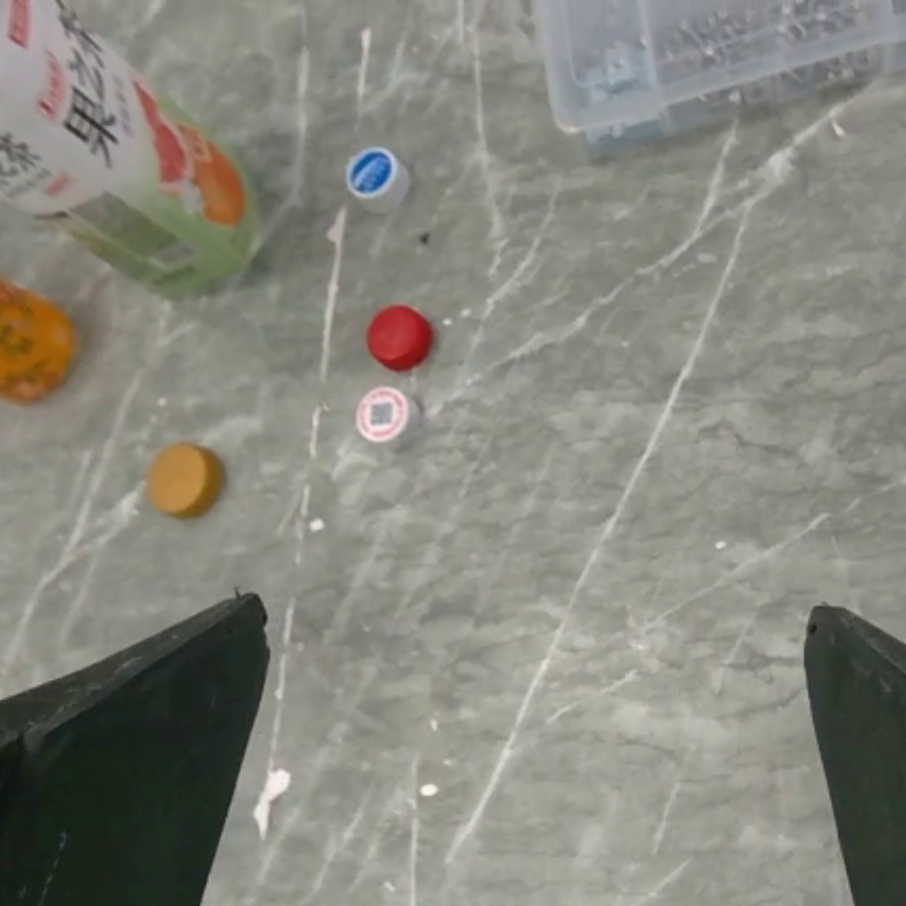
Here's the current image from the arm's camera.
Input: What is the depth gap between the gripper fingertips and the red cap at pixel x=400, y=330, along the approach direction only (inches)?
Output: 11.1 in
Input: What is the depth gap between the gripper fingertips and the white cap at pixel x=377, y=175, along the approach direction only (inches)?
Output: 14.3 in
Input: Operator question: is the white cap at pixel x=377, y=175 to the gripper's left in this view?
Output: Yes
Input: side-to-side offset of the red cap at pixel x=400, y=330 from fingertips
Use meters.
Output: 0.078 m left
